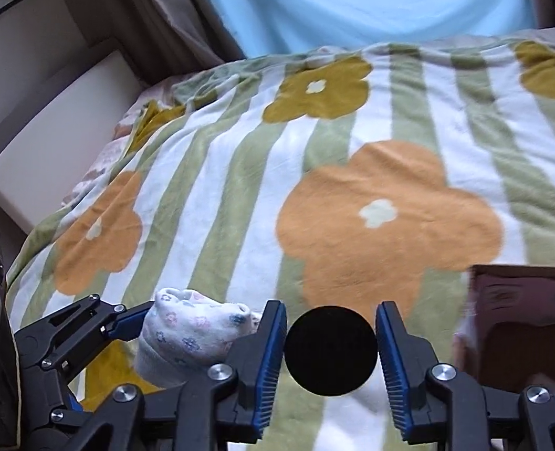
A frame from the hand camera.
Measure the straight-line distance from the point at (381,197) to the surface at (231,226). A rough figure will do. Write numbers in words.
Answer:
Twenty-two centimetres
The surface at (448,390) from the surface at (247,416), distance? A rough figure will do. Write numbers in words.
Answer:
Five centimetres
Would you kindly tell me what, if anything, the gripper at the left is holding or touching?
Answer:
It appears to be holding or touching a bunched-up piece of white fabric with a small floral pattern.
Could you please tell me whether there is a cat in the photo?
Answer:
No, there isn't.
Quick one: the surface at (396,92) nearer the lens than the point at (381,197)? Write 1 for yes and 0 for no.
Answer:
0
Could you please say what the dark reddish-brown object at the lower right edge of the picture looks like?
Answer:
It looks like part of an open, box-like object with a dark reddish-brown rim.
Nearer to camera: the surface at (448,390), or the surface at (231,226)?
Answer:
The surface at (448,390)
